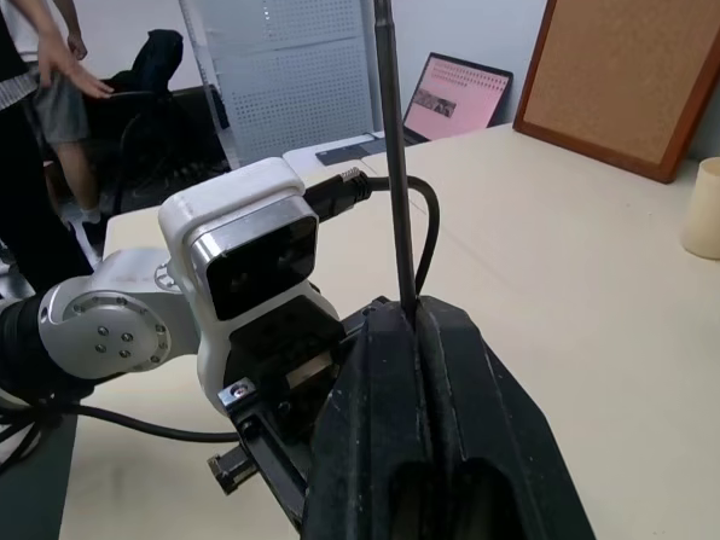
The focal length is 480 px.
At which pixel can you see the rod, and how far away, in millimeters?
[392, 166], 93 millimeters

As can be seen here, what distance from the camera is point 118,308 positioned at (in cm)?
22.6

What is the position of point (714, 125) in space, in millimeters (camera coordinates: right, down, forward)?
(453, -185, 601)

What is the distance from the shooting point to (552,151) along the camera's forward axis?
710mm

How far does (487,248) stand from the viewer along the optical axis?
1.649ft

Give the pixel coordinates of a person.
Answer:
(34, 115)

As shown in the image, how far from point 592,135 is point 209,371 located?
687 millimetres

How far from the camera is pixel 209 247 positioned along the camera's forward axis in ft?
0.451

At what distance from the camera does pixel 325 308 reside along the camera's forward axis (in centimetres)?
19.7

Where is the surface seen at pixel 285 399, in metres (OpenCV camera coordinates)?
(-0.025, 0.044, 0.160)

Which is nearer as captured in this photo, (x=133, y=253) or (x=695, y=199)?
(x=133, y=253)

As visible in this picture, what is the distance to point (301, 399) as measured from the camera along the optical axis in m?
0.164

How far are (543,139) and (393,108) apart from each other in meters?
0.740

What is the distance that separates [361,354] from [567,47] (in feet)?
2.670

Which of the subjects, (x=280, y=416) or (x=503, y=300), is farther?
(x=503, y=300)

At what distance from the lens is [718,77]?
55.2 cm

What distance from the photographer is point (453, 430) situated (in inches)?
2.47

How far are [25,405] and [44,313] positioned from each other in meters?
0.059

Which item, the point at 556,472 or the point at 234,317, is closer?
the point at 556,472
